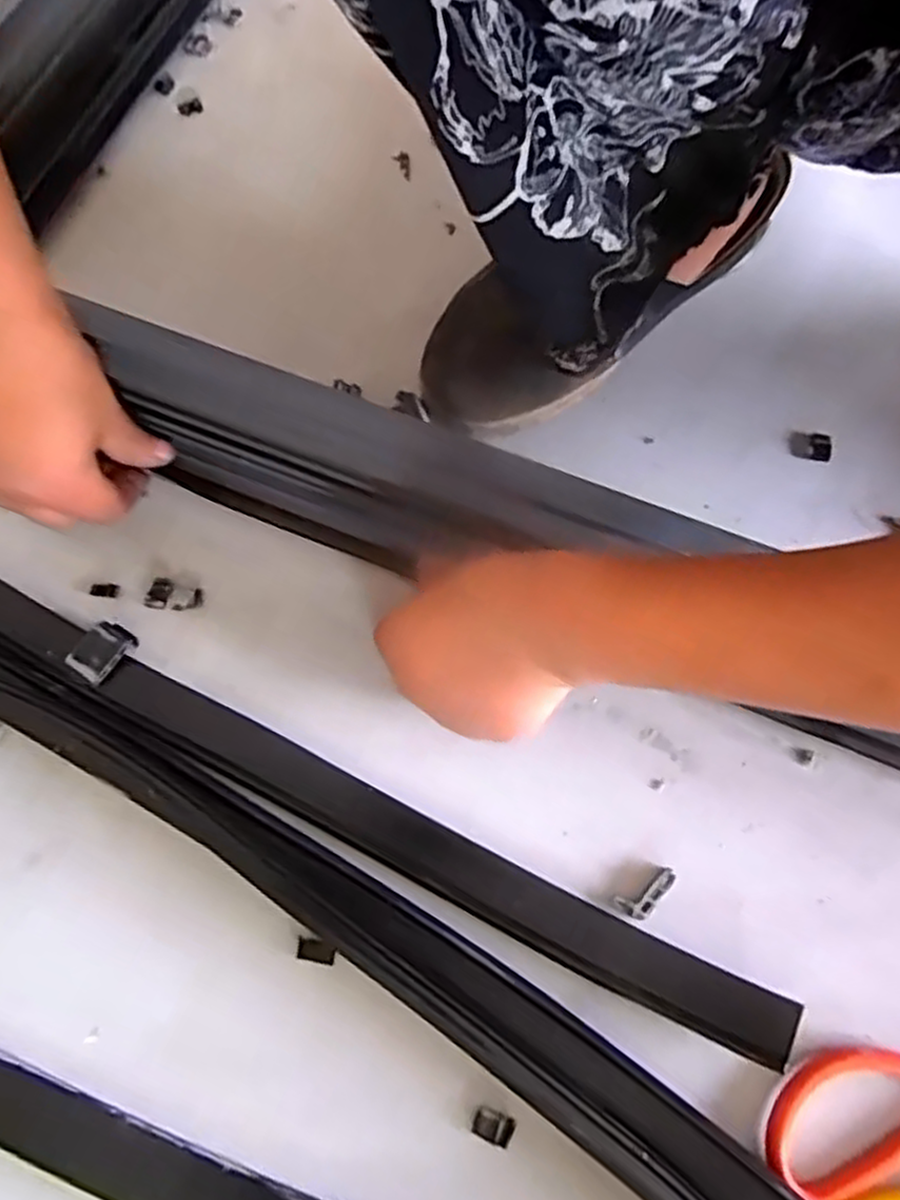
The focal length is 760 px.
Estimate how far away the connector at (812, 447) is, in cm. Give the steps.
Edge pixels: (787, 444), (832, 448)
Physical size ≈ 2.7 cm
Size in pixels = sqrt((832 - 787)^2 + (448 - 444)^2) = 45 px
Depth = focal length * physical size / size in pixels = 760 * 2.7 / 45 = 45.6 cm
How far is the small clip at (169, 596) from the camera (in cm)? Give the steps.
Edge pixels: (146, 591), (204, 598)
Physical size ≈ 3.2 cm
Size in pixels = sqrt((204 - 146)^2 + (598 - 591)^2) = 58 px
Depth = focal length * physical size / size in pixels = 760 * 3.2 / 58 = 41.9 cm
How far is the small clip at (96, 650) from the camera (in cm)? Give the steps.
Edge pixels: (122, 627), (78, 675)
Physical size ≈ 3.4 cm
Size in pixels = sqrt((122 - 78)^2 + (675 - 627)^2) = 65 px
Depth = focal length * physical size / size in pixels = 760 * 3.4 / 65 = 39.8 cm
